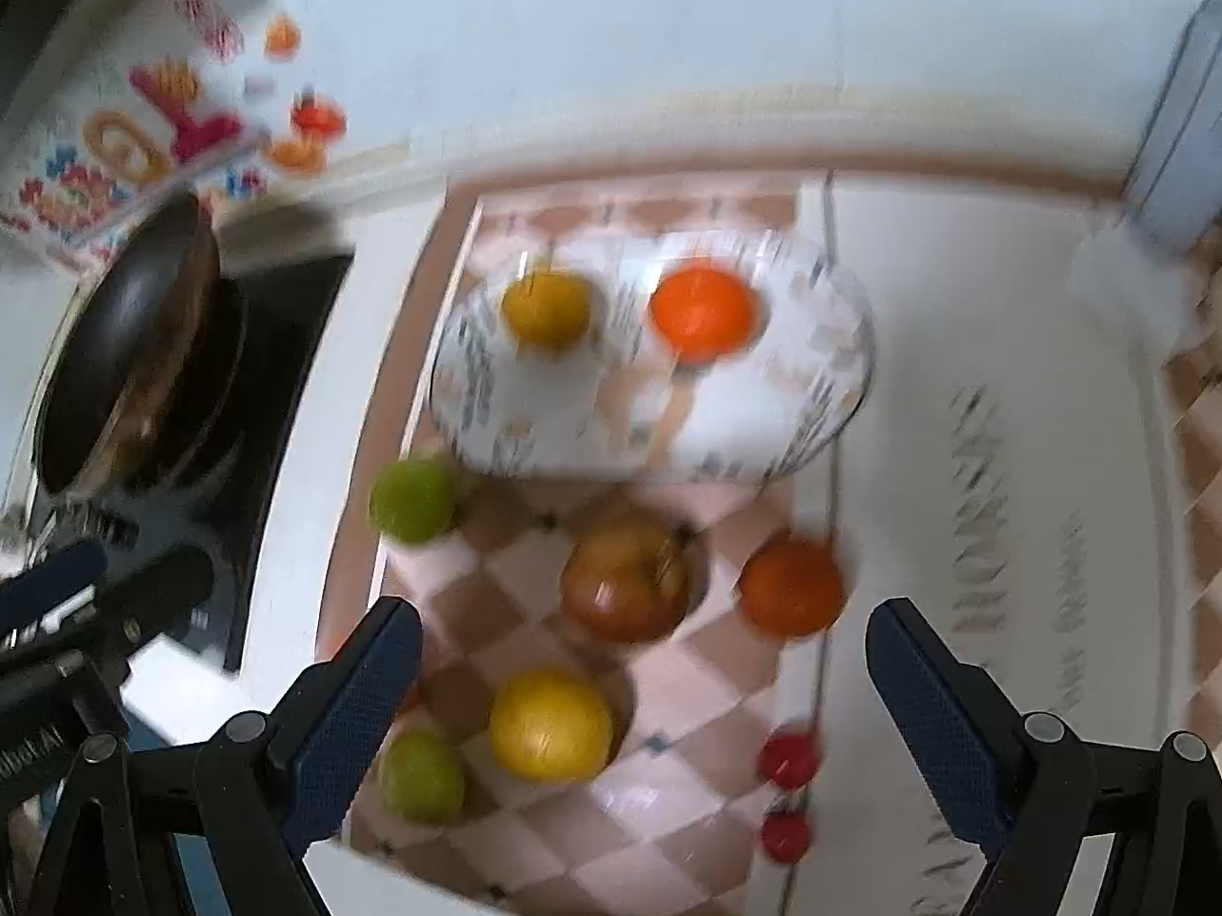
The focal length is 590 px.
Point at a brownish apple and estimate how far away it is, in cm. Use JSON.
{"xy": [627, 582], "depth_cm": 27.4}
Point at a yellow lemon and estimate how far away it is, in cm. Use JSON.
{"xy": [552, 724], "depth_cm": 25.9}
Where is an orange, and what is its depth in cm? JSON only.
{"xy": [791, 586], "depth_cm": 26.0}
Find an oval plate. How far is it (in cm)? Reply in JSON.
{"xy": [600, 409], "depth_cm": 36.5}
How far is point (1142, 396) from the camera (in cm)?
28.4
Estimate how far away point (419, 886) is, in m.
0.286
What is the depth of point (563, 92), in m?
0.406
